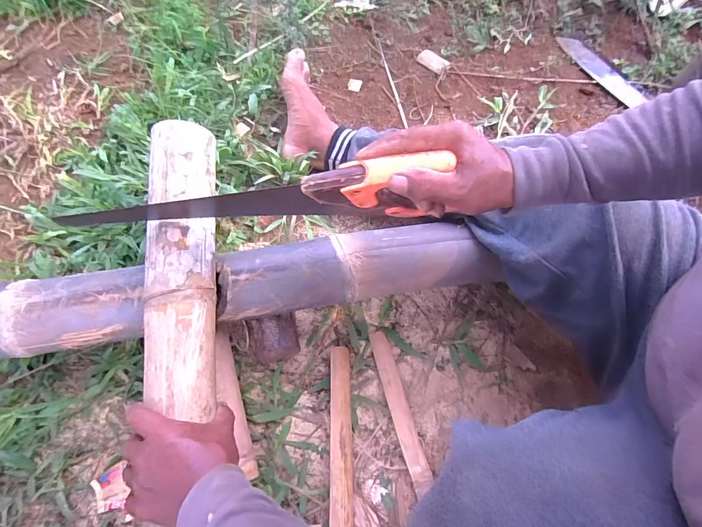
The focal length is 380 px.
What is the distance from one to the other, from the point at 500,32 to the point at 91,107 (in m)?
0.881

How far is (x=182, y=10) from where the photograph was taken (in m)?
0.822

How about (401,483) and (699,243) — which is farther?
(401,483)

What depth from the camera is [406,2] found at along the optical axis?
0.853m

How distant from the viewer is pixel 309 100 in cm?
67.7

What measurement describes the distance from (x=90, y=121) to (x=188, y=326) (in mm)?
604

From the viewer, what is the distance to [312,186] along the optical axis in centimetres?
35.7

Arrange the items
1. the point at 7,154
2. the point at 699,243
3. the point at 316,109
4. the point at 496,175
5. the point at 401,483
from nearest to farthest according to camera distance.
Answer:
the point at 496,175 < the point at 699,243 < the point at 401,483 < the point at 316,109 < the point at 7,154

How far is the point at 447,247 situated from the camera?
53.2 centimetres

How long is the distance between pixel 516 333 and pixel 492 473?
457 mm

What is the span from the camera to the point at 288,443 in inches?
22.11

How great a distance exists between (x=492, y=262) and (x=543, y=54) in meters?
0.562

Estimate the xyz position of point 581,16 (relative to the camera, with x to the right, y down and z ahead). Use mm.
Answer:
(508, -543, 834)

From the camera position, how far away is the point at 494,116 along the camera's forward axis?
741 mm

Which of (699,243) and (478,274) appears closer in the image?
(699,243)

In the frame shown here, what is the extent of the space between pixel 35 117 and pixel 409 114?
749 millimetres

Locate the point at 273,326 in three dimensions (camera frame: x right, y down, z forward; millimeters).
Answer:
(-114, 93, 559)

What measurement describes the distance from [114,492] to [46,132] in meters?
0.663

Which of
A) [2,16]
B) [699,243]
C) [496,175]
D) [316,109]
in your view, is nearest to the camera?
[496,175]

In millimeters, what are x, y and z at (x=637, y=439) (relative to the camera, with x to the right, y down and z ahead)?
(215, 132, 285)

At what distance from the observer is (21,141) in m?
0.747

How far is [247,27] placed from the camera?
2.715 feet

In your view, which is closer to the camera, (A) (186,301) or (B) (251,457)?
(A) (186,301)
